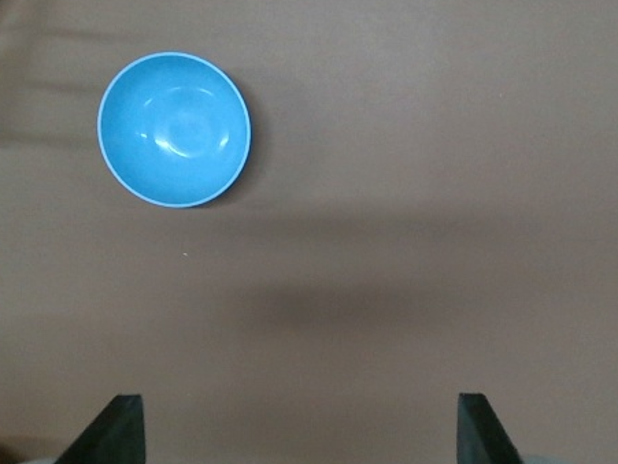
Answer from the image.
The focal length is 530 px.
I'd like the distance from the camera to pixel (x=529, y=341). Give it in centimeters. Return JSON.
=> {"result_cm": 53.5}
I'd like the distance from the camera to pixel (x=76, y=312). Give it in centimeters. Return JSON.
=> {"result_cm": 56.3}
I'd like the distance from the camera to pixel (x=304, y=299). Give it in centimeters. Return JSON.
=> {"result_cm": 54.2}
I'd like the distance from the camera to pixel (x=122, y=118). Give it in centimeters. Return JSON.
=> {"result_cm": 48.3}
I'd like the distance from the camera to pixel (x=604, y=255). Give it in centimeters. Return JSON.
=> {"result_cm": 51.1}
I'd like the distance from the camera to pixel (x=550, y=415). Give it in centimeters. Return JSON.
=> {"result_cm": 55.0}
